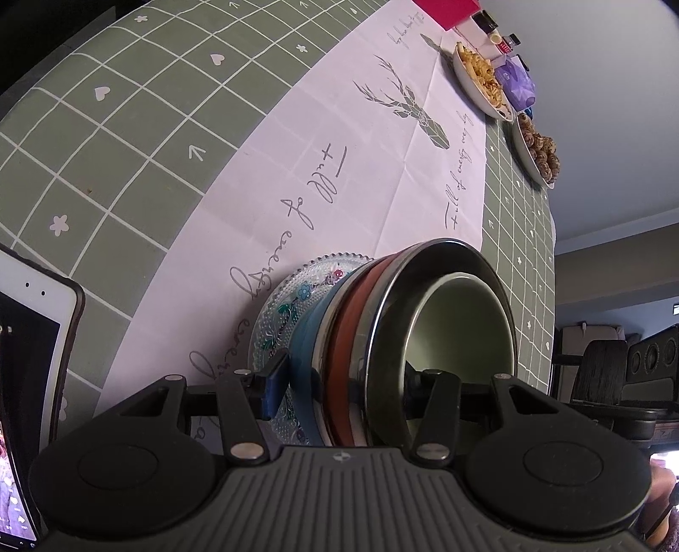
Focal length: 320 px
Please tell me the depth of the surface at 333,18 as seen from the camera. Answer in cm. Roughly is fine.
32 cm
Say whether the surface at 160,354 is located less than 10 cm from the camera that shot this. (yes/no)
no
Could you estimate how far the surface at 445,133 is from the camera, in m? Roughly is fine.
0.41 m
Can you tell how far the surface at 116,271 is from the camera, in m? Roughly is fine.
0.16 m
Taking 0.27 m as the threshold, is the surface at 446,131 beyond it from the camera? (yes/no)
yes
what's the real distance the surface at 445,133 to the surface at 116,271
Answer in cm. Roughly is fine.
44 cm
